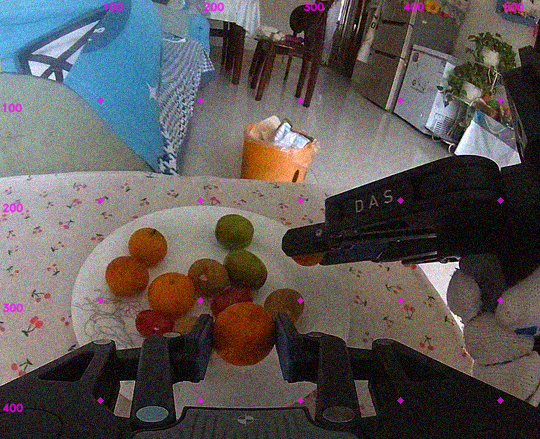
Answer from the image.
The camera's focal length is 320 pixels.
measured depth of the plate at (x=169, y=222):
11.1 inches
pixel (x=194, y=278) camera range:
8.5 inches
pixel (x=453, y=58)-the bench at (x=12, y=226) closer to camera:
the bench at (x=12, y=226)
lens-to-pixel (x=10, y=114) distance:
10.1 inches
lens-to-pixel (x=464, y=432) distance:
1.8 inches
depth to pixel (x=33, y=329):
6.7 inches
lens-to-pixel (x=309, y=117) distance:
77.1 inches
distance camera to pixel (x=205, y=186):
14.0 inches
